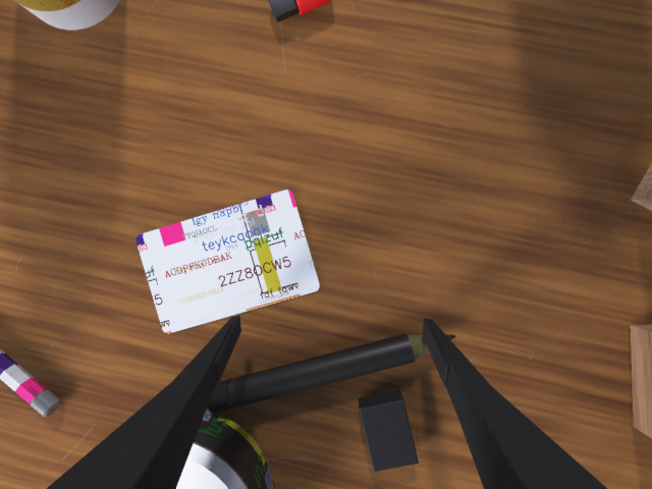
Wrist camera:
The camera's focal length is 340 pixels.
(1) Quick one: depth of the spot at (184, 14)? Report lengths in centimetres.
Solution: The camera is 17.7 cm from the spot at (184, 14).
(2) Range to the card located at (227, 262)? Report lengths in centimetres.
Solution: The card located at (227, 262) sits about 17.8 cm away.
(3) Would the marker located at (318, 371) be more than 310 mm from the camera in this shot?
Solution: No
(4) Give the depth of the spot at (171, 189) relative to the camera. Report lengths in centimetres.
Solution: That's 17.9 cm.
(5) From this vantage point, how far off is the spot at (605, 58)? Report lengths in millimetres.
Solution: Close to 166 mm.
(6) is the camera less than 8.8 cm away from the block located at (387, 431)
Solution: No
